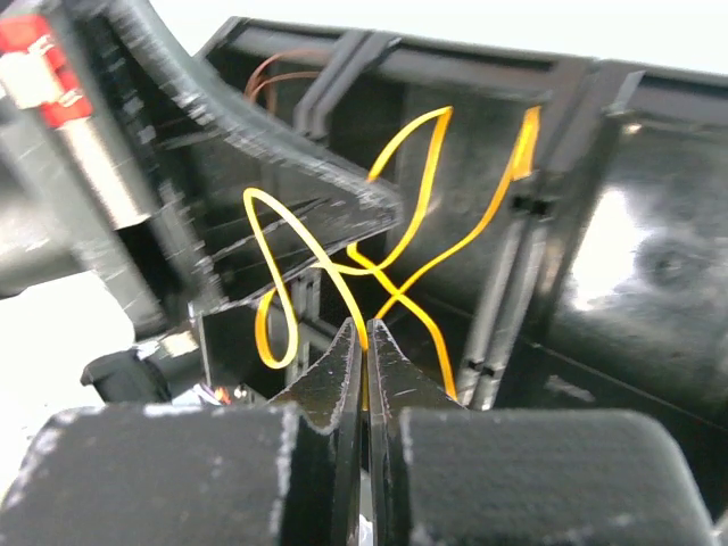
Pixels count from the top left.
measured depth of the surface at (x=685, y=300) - 23.0 centimeters
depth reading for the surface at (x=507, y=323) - 21.0 centimeters
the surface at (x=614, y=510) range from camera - 2.9 centimeters
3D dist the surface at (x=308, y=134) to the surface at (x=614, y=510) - 23.4 centimeters
